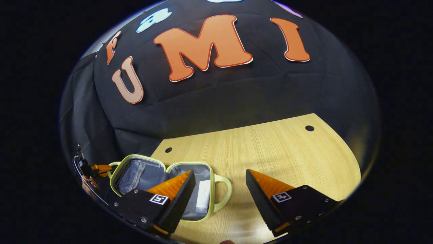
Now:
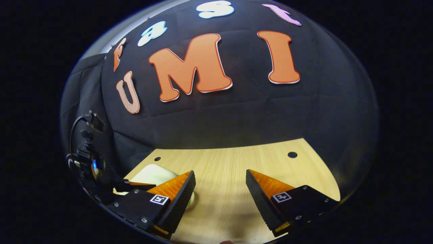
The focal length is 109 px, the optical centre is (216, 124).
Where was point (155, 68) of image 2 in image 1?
[163, 47]
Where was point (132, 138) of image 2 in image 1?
[136, 131]
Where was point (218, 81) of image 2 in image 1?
[238, 56]
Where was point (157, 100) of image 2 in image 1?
[166, 81]
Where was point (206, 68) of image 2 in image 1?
[225, 43]
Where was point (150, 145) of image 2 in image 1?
[157, 137]
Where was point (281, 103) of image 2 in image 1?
[295, 79]
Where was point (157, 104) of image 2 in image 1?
[164, 86]
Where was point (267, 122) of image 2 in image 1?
[283, 98]
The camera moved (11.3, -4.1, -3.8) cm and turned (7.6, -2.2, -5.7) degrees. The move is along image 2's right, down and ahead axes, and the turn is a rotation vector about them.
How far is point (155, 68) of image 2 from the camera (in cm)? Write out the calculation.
Match in image 1: (163, 47)
Lens distortion: too large to triangulate
Estimated depth ~ 40.2 cm
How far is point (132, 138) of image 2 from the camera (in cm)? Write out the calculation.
Match in image 1: (136, 131)
Lens distortion: too large to triangulate
Estimated depth ~ 71.1 cm
